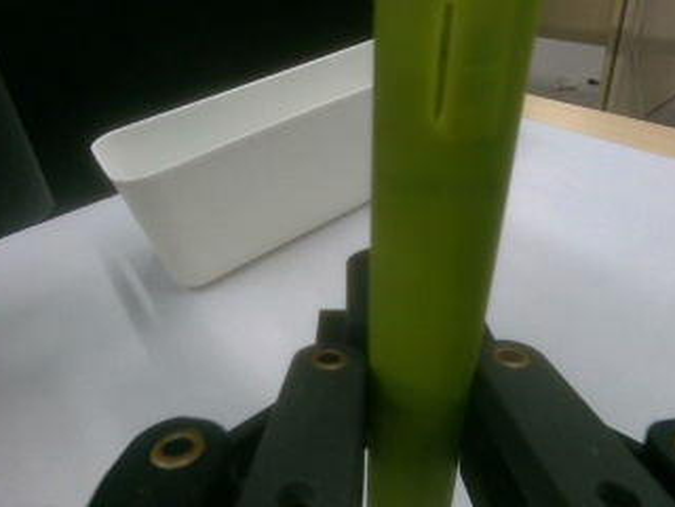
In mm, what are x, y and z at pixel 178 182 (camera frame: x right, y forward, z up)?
(-94, 275, 42)

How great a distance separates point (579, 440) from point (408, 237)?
0.107ft

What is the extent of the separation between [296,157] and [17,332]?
226 millimetres

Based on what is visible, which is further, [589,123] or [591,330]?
[589,123]

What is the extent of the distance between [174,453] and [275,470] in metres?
0.015

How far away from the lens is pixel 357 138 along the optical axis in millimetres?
330

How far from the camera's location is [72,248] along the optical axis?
0.395 meters

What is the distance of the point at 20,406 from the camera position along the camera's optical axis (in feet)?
0.881

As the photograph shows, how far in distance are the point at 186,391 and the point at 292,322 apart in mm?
71

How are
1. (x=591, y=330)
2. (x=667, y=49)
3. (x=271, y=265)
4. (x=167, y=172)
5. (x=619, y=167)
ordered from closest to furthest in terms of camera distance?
(x=591, y=330) → (x=167, y=172) → (x=271, y=265) → (x=619, y=167) → (x=667, y=49)

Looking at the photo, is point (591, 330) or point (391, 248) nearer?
point (391, 248)

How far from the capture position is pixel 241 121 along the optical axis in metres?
0.373

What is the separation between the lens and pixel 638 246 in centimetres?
28.8

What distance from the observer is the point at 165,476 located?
0.054 metres

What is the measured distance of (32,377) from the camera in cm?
28.5

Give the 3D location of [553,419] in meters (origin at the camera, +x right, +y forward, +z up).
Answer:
(0.028, 0.059, -0.022)

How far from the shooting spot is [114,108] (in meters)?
0.659

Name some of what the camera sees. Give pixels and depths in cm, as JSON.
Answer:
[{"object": "bin", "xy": [235, 180], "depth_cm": 29.3}, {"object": "case", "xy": [441, 212], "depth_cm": 5.8}]
